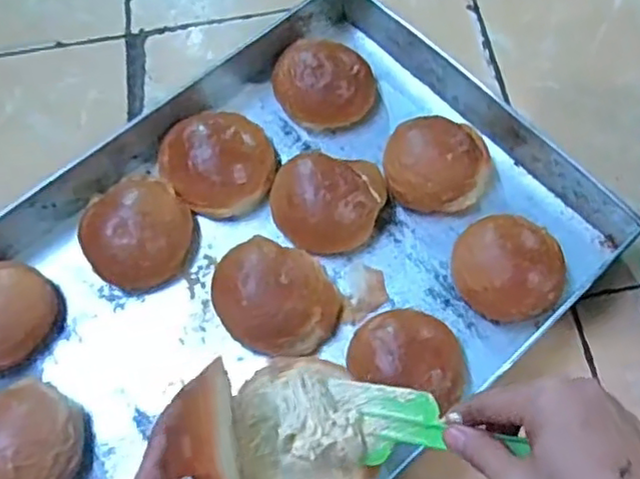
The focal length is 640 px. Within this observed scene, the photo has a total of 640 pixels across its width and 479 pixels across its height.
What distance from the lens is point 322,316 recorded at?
0.58 m

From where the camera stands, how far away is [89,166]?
645 millimetres

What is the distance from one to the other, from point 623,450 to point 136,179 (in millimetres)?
513

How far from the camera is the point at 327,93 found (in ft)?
2.11

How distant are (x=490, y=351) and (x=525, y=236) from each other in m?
0.11

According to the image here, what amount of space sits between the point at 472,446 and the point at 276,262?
264 mm

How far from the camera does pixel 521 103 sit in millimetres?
669

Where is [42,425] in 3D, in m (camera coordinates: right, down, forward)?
(-0.227, 0.153, 0.555)

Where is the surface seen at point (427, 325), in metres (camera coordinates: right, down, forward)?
(0.092, 0.074, 0.546)

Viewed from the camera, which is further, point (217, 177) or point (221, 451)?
point (217, 177)

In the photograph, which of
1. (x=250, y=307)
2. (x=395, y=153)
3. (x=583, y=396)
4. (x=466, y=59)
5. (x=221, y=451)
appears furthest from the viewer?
(x=466, y=59)

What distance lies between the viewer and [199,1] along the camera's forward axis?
772mm

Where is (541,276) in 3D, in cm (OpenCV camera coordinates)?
(19.3, 3.2, 54.6)

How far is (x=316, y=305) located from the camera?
0.58 metres

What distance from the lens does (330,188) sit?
594 mm

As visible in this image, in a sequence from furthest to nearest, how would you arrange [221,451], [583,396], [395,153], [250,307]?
1. [395,153]
2. [250,307]
3. [221,451]
4. [583,396]

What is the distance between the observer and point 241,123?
656 millimetres

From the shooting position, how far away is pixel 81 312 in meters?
0.63

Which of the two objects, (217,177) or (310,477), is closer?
(310,477)

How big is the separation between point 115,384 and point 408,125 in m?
0.36

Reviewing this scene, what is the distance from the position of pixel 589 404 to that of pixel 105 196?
491mm

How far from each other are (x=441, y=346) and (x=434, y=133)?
8.03 inches

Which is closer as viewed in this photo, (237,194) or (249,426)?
(249,426)
